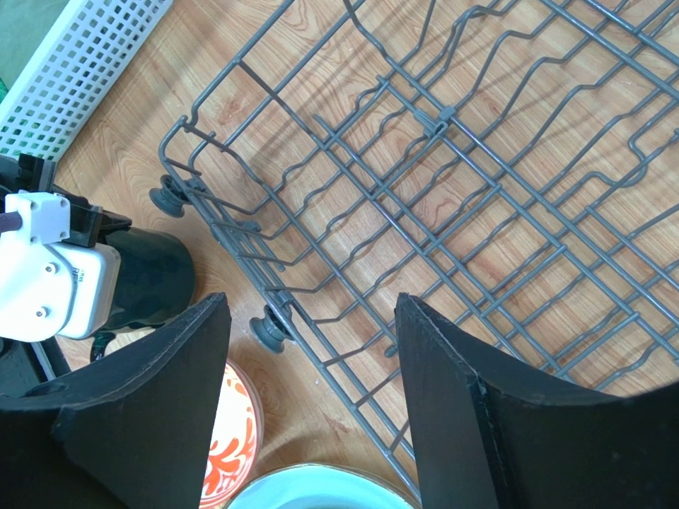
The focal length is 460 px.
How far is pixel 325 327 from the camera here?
0.36 metres

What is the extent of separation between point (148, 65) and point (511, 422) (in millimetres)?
478

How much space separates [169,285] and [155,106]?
18.8 centimetres

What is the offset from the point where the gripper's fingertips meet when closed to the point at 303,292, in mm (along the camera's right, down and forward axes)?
(-18, 12, 197)

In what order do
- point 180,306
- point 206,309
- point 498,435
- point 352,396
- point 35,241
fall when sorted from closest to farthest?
point 498,435 < point 206,309 < point 35,241 < point 352,396 < point 180,306

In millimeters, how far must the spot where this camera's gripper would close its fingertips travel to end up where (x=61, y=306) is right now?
114

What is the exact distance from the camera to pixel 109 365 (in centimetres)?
8.6

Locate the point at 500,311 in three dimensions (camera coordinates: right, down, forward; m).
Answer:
(0.111, 0.039, 0.323)

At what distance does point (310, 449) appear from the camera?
35.7 cm

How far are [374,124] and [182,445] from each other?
30.9cm

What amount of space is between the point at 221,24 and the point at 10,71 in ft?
0.73

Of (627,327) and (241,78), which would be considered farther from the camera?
(241,78)

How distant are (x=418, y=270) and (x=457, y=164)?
84 mm

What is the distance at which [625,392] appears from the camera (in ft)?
0.98

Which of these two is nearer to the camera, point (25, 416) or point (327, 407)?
point (25, 416)

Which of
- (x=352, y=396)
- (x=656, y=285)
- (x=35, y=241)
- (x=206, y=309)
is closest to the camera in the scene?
(x=206, y=309)

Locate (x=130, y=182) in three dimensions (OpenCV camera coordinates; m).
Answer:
(-0.204, -0.070, 0.431)

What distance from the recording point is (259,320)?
290 millimetres

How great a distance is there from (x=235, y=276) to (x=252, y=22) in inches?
9.07

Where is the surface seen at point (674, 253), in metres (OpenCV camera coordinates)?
(0.211, -0.001, 0.300)

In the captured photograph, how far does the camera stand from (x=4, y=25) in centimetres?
43.5

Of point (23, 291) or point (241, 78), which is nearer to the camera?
point (23, 291)

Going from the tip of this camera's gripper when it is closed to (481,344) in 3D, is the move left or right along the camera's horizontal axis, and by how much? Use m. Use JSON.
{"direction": "right", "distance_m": 0.041}

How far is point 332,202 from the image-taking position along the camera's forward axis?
1.210ft

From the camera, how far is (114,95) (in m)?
0.45

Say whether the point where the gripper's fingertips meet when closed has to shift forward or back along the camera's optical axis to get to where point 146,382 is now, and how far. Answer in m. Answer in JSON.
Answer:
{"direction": "back", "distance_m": 0.072}

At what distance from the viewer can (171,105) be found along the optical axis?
42.4cm
